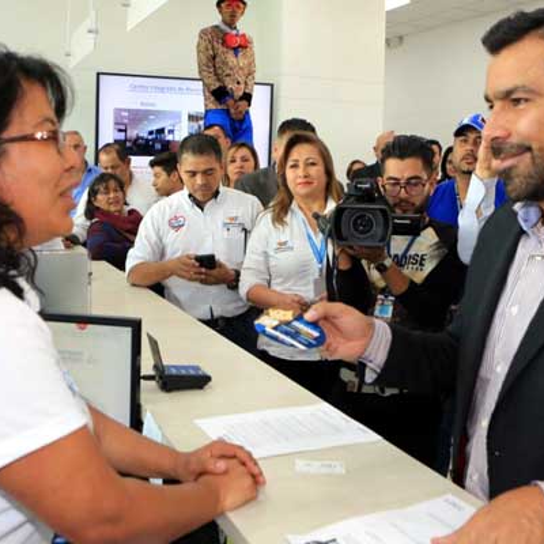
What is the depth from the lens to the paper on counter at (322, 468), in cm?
156.7
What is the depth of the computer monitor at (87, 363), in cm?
192.3
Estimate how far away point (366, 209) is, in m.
2.44
